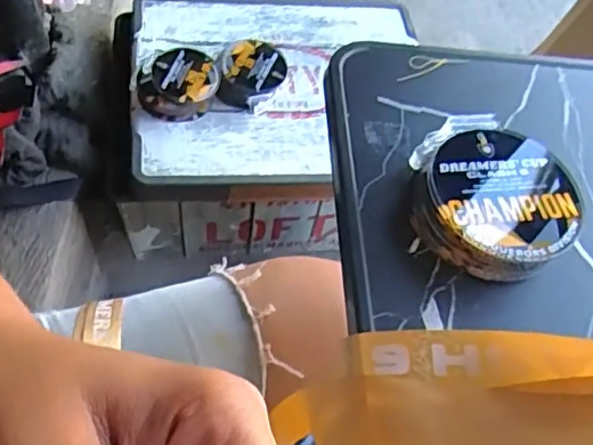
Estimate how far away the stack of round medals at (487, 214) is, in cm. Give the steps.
Edge pixels: (411, 205), (582, 205)
Real size ≈ 8.5 cm
Size in the image = 582 - 411 = 171 px
Focal length ≈ 640 px
Distance from the camera = focal length * real size / size in the image = 640 * 8.5 / 171 = 31.8 cm
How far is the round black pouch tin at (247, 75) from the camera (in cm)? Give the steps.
Edge pixels: (219, 72), (287, 72)
Real size ≈ 7.9 cm
Size in the image = 287 - 219 = 68 px
Distance from the camera = focal length * real size / size in the image = 640 * 7.9 / 68 = 74.4 cm
